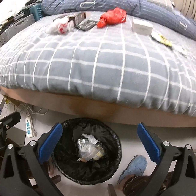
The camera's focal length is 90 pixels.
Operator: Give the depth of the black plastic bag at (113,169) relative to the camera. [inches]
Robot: 10.5 in
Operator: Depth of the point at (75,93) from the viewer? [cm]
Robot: 18.4 cm
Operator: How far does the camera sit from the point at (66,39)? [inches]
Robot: 8.0 in
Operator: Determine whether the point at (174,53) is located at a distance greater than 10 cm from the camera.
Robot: Yep
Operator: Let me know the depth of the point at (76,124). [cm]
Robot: 38.1 cm
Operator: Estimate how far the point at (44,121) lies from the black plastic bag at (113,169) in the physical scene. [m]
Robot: 0.592 m
